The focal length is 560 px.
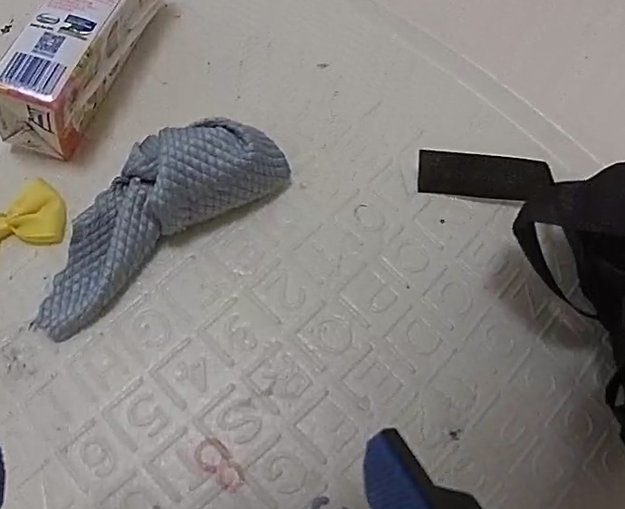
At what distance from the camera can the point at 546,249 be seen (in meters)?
0.234

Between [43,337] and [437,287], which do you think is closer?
[43,337]

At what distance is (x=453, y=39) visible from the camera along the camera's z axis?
0.952 ft

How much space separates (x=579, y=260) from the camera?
199 mm

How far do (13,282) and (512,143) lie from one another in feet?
0.783

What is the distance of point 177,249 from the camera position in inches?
8.68

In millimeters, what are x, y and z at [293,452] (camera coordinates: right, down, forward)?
(-5, 70, 189)

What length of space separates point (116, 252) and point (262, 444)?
0.295ft

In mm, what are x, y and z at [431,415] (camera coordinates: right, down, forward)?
(46, 58, 199)

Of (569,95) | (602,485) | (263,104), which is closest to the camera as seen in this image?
(602,485)

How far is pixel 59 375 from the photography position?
193mm

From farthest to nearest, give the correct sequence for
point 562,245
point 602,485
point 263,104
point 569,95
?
point 569,95 > point 263,104 > point 562,245 > point 602,485

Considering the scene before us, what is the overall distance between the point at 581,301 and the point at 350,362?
10.8cm

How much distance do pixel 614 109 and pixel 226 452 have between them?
27.4 cm

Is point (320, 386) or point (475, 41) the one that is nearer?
point (320, 386)

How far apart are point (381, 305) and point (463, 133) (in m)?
0.099

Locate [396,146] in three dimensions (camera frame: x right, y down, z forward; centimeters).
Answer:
(4.0, -4.9, 25.1)

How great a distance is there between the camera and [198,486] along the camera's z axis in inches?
7.10

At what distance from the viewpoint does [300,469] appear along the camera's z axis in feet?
0.612

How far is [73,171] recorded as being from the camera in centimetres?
23.6

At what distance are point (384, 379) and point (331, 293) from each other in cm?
3.9

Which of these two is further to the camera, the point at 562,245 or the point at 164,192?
the point at 562,245

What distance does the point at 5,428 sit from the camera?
0.181m
